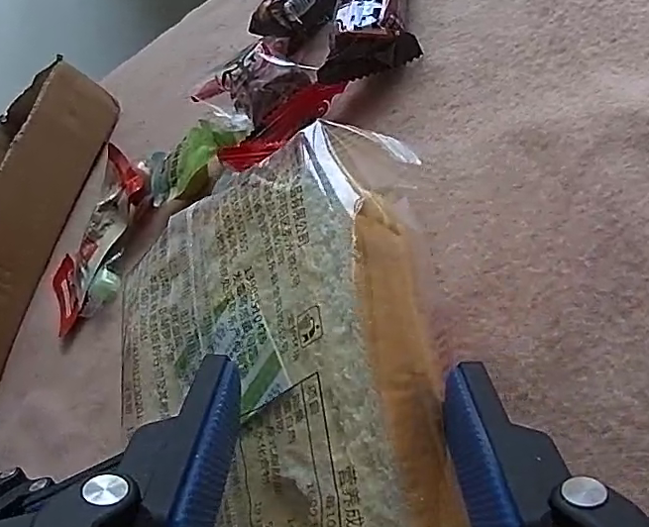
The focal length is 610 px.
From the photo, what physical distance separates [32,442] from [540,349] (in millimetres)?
262

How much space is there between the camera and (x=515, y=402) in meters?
0.130

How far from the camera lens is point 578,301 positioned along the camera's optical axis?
130 mm

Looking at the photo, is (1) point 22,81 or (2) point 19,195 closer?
(2) point 19,195

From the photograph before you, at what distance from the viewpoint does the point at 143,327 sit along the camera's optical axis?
0.509 feet

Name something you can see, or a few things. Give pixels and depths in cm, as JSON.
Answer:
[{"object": "cardboard box", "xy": [4, 239], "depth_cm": 36.3}]

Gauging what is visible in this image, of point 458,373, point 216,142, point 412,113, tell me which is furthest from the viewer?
point 216,142

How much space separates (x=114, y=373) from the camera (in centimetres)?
25.6

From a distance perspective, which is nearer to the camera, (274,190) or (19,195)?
(274,190)

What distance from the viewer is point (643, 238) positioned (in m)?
0.125

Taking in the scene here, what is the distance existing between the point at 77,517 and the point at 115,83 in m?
0.474

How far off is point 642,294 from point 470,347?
4.4cm

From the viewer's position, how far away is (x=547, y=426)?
4.81 inches

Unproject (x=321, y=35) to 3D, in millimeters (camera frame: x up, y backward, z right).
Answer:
(109, -278, -2)

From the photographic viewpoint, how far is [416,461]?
0.340 ft

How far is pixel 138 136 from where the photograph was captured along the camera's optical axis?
14.98 inches

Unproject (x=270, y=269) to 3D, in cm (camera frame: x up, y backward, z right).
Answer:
(-0.1, -12.8, -1.1)

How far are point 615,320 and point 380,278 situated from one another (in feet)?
0.177
